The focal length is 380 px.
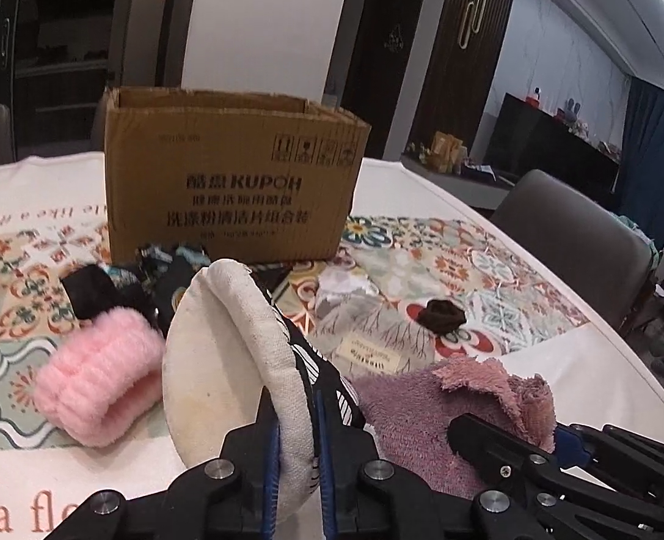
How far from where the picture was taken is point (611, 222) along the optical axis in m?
0.596

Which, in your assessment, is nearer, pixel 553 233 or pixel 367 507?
pixel 367 507

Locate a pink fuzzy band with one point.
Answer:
[95,383]

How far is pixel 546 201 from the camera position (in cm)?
70.2

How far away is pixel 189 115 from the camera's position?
0.255 meters

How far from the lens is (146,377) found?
19.4cm

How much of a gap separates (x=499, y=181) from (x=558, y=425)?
10.333 feet

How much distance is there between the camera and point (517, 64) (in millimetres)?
2625

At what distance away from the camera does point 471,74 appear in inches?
98.98

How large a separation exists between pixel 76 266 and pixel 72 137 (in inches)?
129.20

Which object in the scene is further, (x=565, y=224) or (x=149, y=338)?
(x=565, y=224)

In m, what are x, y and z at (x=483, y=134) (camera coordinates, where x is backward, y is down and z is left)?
(-2.914, -1.180, -1.315)

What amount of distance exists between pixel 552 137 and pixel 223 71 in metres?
3.165

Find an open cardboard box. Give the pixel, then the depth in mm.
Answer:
(236, 175), 302 mm

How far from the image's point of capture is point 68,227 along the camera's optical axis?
1.161 ft

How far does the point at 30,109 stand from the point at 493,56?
3.886m

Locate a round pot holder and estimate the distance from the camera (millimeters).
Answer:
[217,377], 138 millimeters

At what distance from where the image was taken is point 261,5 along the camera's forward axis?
1172 mm

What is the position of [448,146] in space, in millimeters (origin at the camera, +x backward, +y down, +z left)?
(-2512, -890, -844)

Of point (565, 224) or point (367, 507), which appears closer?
point (367, 507)
